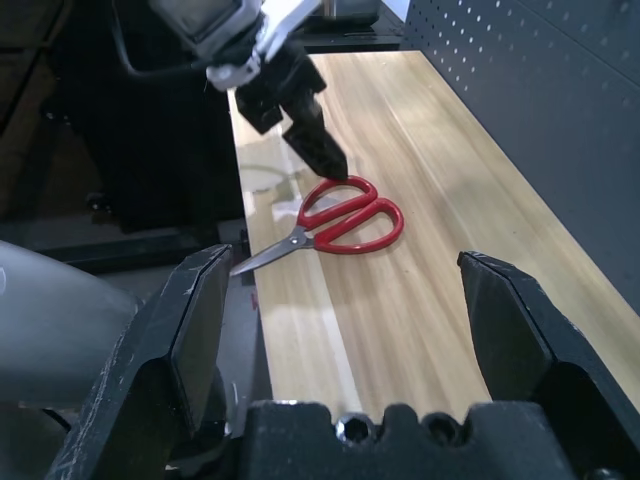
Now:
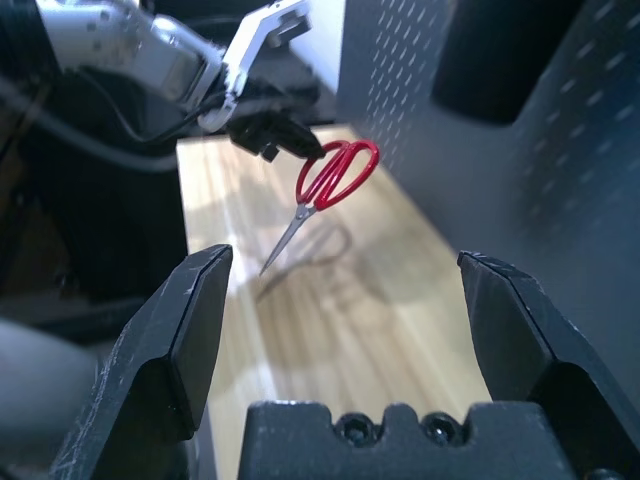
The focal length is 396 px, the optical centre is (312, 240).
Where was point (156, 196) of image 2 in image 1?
[192, 122]
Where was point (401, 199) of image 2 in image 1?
[482, 142]
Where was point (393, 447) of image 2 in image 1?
on the gripper
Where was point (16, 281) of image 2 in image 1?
[49, 203]
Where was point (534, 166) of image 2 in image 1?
out of view
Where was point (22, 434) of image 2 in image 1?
[52, 379]
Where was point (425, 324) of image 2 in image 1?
hidden
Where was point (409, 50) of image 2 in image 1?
out of view
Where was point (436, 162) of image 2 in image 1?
[541, 98]
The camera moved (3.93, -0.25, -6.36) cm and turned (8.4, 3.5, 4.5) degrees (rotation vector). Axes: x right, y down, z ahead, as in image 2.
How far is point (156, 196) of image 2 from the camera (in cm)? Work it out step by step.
Match in image 1: (192, 122)
Lens distortion: small
Corrected for the turn = (192, 122) rotated by (-8.4, -3.5, -4.5) degrees = (163, 192)
Shift in x = 163 - 156 = 7 px, too small to triangulate
Depth by eye ≈ 88.0 cm
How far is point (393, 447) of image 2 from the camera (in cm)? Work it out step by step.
Match in image 1: it moves with the camera, so can't triangulate
Depth by eye ≈ 5.6 cm
